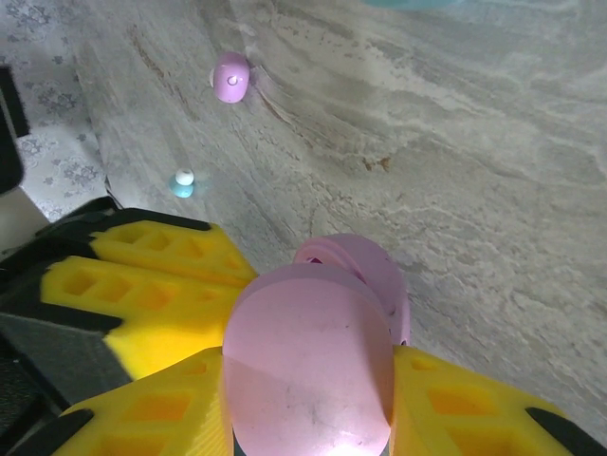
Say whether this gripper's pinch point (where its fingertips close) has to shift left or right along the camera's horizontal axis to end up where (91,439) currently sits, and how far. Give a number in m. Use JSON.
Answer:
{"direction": "left", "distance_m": 0.035}

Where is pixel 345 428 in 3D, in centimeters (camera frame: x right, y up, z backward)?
(0.9, -4.5, -8.2)

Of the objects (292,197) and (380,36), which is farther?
(292,197)

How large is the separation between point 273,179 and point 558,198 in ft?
0.391

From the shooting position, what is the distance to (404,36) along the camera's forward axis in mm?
97

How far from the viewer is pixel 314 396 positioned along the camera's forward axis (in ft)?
0.267

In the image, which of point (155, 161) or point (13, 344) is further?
point (155, 161)

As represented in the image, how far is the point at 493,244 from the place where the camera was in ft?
0.313

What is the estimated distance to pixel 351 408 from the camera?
8.1 centimetres

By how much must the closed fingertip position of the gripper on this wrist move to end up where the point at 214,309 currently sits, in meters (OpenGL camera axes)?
(-0.025, 0.014, -0.005)

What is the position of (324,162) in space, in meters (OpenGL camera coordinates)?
(0.008, 0.025, -0.140)

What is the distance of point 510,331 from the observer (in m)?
0.099

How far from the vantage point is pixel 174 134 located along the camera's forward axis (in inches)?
10.52

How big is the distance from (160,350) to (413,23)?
10.5 cm

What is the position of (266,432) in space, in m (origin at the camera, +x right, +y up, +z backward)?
(-0.009, -0.047, -0.084)

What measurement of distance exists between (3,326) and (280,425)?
3.00 inches

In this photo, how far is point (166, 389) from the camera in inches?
2.82

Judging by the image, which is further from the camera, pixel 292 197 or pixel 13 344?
pixel 292 197

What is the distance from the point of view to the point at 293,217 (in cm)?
17.1

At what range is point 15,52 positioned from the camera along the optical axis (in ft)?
1.708

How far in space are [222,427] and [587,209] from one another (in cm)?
9.0

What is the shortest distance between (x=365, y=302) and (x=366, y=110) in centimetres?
6.4

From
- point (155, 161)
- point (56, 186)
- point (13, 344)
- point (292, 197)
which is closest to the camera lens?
point (13, 344)

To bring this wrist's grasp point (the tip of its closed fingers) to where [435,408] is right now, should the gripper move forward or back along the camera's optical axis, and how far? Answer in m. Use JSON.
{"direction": "back", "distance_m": 0.025}

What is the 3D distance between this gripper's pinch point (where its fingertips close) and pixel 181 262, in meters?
0.050

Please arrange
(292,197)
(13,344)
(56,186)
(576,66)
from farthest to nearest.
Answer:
(56,186) > (292,197) > (13,344) > (576,66)

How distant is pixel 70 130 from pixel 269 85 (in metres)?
0.575
